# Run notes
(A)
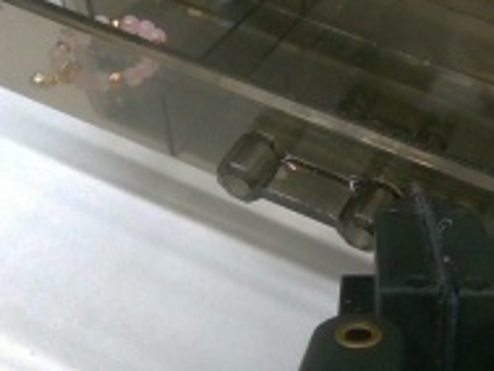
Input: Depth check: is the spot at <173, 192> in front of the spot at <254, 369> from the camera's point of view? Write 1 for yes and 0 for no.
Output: 0
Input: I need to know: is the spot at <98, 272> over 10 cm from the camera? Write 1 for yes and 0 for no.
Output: 1
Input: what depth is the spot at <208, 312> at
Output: 18.7 cm.
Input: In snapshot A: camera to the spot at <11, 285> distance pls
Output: 19.7 cm.
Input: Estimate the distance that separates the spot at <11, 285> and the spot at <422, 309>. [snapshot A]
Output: 15.7 cm.
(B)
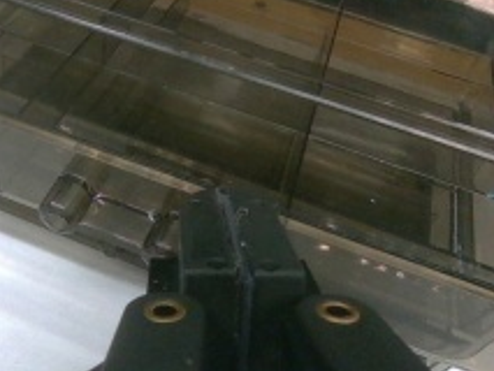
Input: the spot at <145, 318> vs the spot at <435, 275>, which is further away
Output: The spot at <435, 275>.
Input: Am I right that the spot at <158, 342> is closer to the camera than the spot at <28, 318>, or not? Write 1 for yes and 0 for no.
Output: 1
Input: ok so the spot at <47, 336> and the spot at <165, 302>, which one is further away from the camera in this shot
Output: The spot at <47, 336>.
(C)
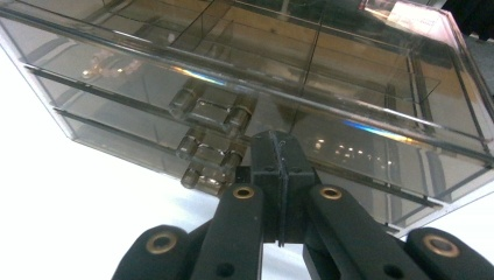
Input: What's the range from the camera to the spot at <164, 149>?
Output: 15.8 cm.
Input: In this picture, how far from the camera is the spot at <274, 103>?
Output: 10.2 cm.
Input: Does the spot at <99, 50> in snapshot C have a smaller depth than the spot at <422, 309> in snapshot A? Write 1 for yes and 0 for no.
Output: 0
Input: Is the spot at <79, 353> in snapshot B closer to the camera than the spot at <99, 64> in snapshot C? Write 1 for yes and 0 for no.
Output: 0
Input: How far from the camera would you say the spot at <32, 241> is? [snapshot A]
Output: 20.8 cm.
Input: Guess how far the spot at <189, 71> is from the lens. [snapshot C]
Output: 10.4 cm.
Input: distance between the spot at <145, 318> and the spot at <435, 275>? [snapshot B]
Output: 6.4 cm.
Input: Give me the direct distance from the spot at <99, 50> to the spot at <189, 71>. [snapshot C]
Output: 4.5 cm.
